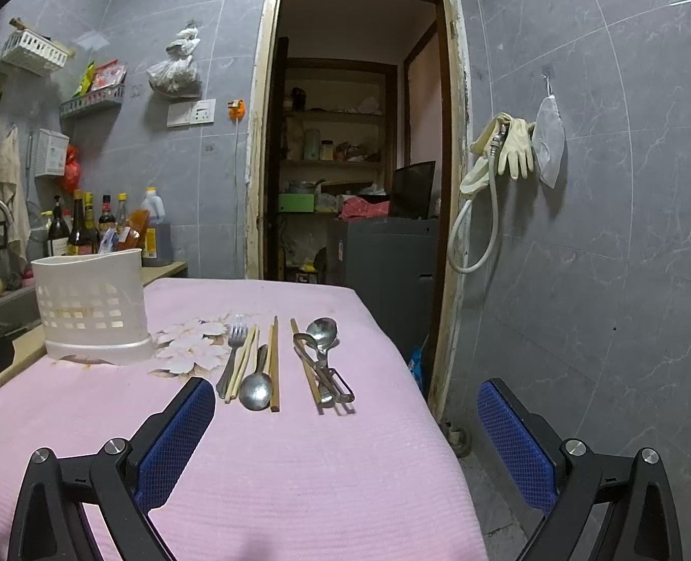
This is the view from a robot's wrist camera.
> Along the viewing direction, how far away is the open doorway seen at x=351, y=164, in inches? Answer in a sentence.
The open doorway seen at x=351, y=164 is at a depth of 86.3 in.
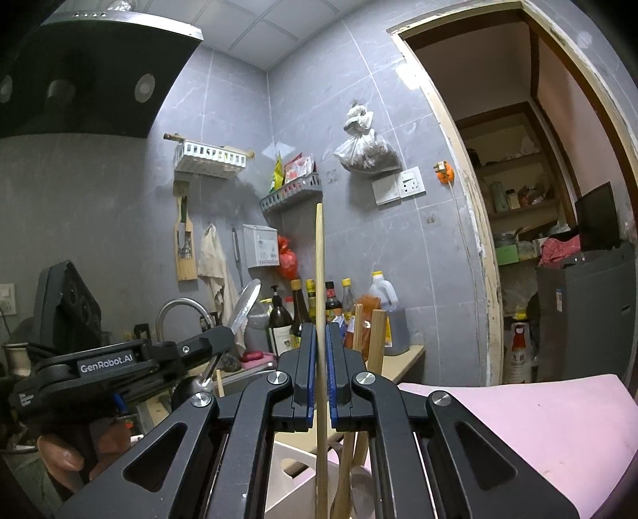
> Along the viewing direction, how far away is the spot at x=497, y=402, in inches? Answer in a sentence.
The spot at x=497, y=402 is at a depth of 10.4 in.
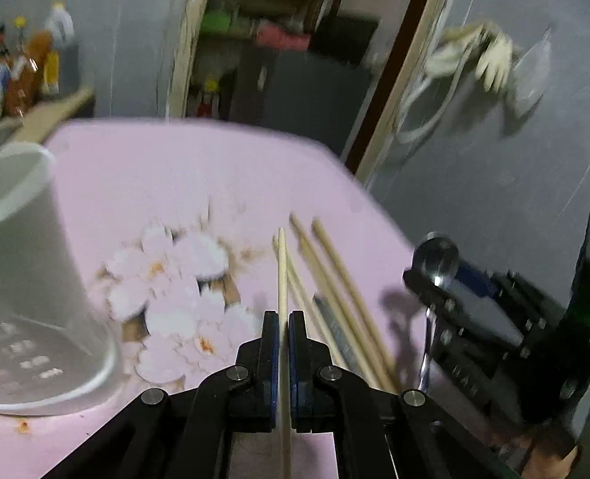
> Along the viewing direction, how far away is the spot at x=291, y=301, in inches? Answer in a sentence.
The spot at x=291, y=301 is at a depth of 8.1 in.
